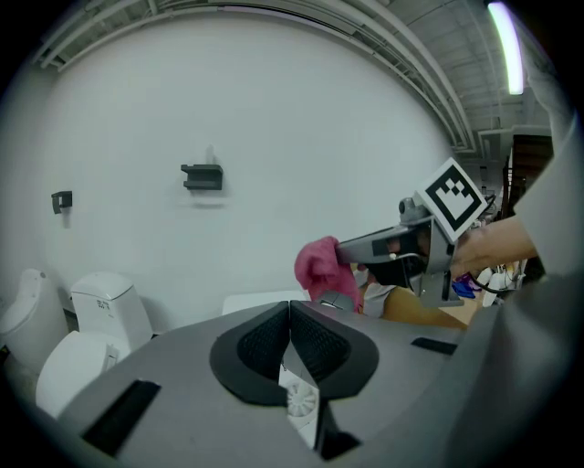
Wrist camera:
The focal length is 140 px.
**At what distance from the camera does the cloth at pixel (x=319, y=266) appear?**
about 7.1 inches

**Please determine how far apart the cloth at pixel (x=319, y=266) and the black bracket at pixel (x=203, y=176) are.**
about 24.6 inches

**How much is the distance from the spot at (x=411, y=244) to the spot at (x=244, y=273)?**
about 28.9 inches

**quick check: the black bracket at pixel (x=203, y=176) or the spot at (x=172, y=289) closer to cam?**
the black bracket at pixel (x=203, y=176)

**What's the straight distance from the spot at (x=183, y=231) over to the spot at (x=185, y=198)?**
about 6.3 inches

